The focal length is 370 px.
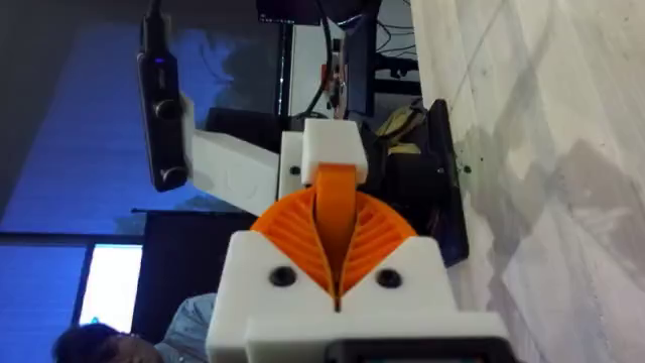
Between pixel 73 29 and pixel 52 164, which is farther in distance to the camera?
pixel 73 29

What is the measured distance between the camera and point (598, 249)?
0.225 metres

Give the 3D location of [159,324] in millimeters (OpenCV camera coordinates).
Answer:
(-766, 678, 1688)

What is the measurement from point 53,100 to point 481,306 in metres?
2.797

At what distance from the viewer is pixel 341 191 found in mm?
173

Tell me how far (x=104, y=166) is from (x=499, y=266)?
2.491 metres

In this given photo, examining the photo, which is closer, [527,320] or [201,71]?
[527,320]

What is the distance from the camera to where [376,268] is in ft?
0.473

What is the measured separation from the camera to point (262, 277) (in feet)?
0.446

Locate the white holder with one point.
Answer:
[333,142]

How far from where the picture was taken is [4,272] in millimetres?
2123

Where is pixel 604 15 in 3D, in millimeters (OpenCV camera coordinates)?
(173, -100, 230)

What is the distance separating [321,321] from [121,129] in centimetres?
260.2

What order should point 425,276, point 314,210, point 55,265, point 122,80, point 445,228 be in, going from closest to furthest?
1. point 425,276
2. point 314,210
3. point 445,228
4. point 55,265
5. point 122,80

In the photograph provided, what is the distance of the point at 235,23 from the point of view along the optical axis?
2.482 meters

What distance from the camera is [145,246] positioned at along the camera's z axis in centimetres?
181.2

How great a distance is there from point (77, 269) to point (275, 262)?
254.6 cm

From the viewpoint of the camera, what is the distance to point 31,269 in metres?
2.141
